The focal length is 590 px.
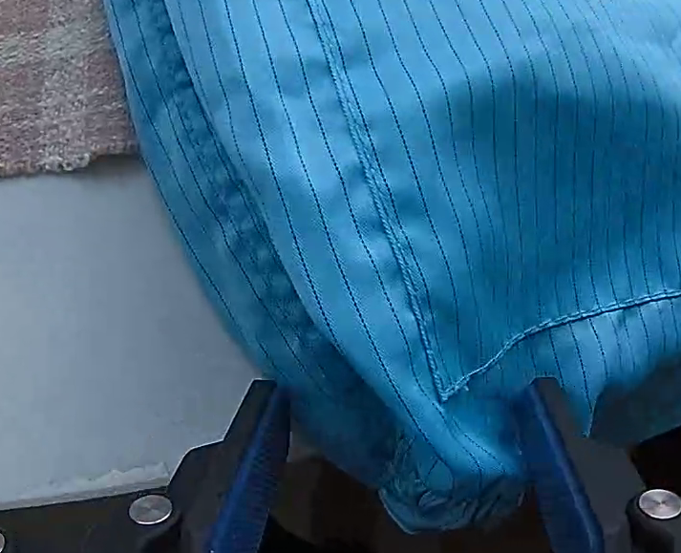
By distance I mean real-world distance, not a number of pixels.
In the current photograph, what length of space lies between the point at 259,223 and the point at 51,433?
0.208 feet

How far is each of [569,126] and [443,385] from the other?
0.060 metres

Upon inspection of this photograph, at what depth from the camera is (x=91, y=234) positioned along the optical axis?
0.391 feet

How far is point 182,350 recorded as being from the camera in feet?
0.397

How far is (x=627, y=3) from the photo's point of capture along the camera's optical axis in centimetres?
12.9

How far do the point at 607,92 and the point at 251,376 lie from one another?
99 mm

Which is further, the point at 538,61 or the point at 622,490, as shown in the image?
the point at 538,61

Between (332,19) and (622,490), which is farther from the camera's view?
(332,19)

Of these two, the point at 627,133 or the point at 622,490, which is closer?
the point at 622,490

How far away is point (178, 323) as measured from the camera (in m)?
0.122

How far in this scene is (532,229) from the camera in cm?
11.4

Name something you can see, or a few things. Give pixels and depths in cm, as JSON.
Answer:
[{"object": "blue striped garment", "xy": [414, 50], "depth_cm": 11.1}]

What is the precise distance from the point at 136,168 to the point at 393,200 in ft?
0.193

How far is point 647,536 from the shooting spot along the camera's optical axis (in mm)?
66

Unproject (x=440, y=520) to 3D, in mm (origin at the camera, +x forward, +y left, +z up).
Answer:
(108, -19, -48)

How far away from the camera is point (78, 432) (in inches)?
4.43

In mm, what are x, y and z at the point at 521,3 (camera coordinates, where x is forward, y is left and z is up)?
(117, -40, 61)

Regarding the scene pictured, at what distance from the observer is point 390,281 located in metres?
0.103
